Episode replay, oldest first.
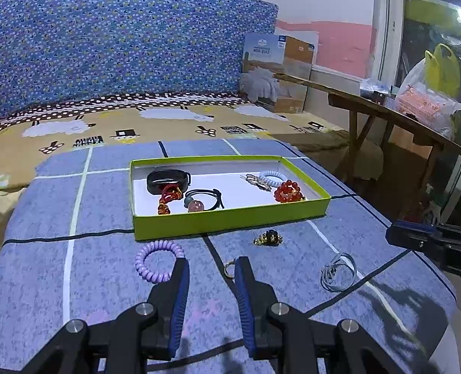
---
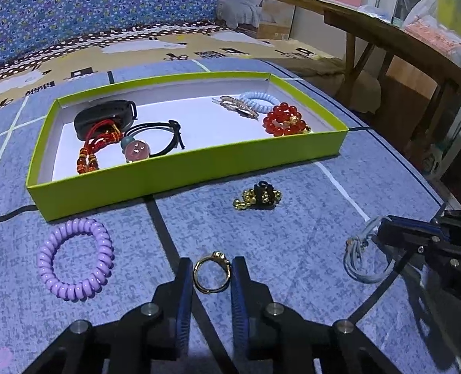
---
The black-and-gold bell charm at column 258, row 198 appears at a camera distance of one hundred sixty-two millimetres.
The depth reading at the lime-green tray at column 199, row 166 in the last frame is one hundred sixty millimetres.
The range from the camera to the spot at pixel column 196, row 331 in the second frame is ninety-nine millimetres.
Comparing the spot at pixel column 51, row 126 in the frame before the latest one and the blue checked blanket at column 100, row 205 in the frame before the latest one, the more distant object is the spot at pixel column 51, row 126 in the frame before the latest one.
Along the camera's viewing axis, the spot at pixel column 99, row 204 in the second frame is one hundred thirty-nine millimetres out.
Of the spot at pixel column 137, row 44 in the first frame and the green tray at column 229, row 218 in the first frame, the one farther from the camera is the spot at pixel column 137, row 44 in the first frame.
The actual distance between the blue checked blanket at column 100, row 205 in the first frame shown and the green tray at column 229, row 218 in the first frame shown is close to one hundred seventy-nine millimetres.
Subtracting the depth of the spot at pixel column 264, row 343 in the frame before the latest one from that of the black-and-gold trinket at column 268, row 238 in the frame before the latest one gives two hundred ten millimetres.
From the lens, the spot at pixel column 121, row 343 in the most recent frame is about fifty-five millimetres away.
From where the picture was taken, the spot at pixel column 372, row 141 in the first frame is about one thousand one hundred ninety-six millimetres away.
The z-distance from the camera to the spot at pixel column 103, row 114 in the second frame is one hundred ninety-four millimetres.
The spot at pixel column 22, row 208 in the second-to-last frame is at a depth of two hundred thirty-eight millimetres.
